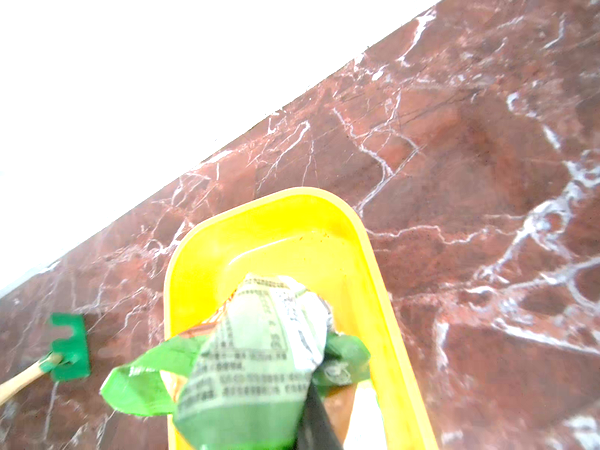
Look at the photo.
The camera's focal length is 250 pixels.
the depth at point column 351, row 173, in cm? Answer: 25.4 cm.
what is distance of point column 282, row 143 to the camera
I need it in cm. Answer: 28.5 cm.
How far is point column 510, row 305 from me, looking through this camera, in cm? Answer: 19.7 cm.
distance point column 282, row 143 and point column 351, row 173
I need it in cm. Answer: 8.6 cm.
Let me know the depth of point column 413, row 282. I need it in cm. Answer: 21.6 cm.
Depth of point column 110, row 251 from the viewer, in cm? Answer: 31.3 cm.
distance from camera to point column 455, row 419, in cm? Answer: 18.7 cm.
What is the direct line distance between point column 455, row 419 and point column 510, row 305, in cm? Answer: 8.4 cm.
